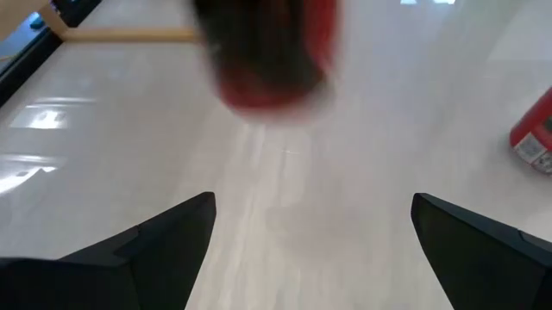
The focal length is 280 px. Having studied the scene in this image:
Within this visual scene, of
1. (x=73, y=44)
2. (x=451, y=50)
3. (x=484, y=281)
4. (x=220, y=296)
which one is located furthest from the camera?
(x=73, y=44)

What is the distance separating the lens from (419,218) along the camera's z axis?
100 mm

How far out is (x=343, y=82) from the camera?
310 millimetres

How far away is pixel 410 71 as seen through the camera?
307mm

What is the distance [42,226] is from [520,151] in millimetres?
422

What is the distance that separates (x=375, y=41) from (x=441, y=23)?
0.089m

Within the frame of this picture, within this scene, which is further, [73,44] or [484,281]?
[73,44]

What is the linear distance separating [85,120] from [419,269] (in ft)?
1.217

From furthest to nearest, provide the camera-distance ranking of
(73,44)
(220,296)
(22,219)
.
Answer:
(73,44), (22,219), (220,296)

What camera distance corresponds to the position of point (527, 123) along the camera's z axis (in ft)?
0.723

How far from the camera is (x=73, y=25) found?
17.32 inches

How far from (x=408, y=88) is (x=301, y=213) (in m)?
0.180

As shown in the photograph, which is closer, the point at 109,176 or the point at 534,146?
the point at 534,146

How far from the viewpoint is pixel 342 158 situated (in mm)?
257

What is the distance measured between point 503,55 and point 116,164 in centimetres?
43.1

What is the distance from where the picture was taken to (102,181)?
27.4cm

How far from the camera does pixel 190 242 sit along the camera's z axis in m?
0.085

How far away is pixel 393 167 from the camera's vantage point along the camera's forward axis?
0.246 m

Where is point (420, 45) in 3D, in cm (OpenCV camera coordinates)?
(16.9, -13.5, 33.0)

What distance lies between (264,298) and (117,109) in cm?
27.0

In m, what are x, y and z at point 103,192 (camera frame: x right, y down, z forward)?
(-0.167, 0.033, 0.266)

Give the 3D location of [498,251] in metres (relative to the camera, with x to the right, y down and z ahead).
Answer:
(0.053, 0.023, 0.067)

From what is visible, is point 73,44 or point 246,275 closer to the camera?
point 246,275
